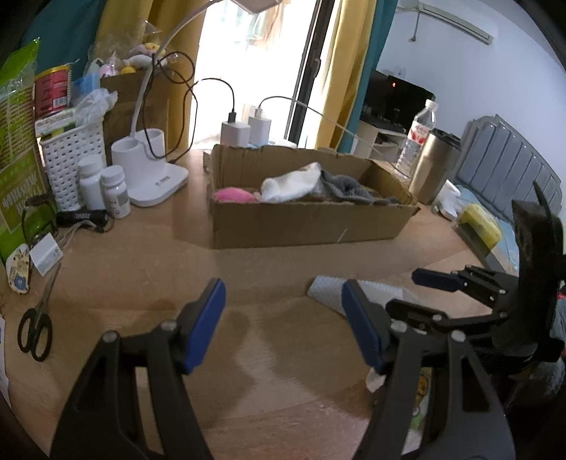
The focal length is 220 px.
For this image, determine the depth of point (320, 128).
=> Close to 94.9 cm.
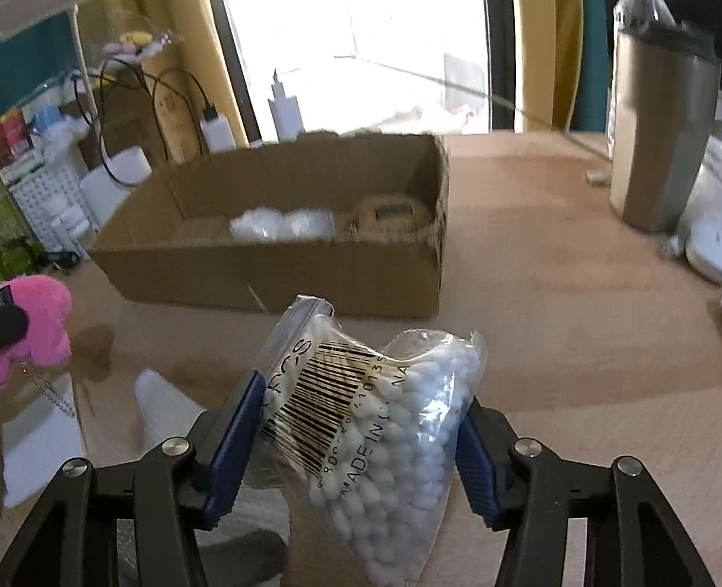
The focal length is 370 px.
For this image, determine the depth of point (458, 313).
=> Close to 21.7 cm.
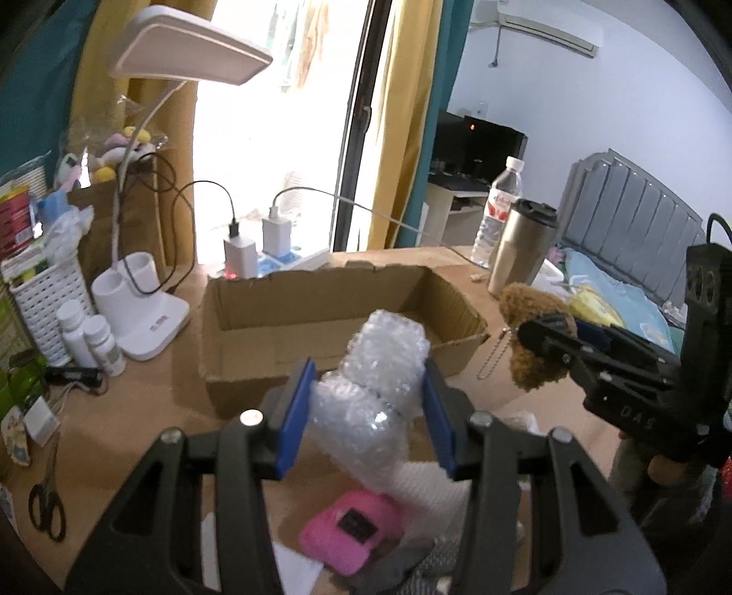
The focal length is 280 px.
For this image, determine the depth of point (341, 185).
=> Close to 121.1 cm.
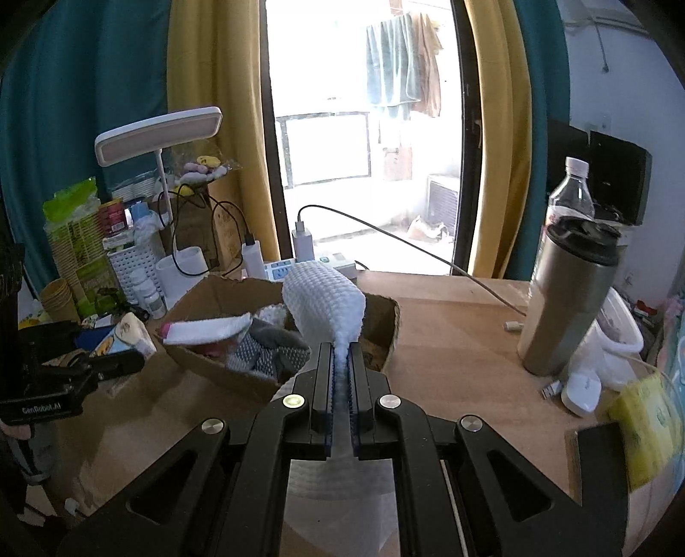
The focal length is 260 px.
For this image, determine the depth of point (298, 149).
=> Close to 176.7 cm.
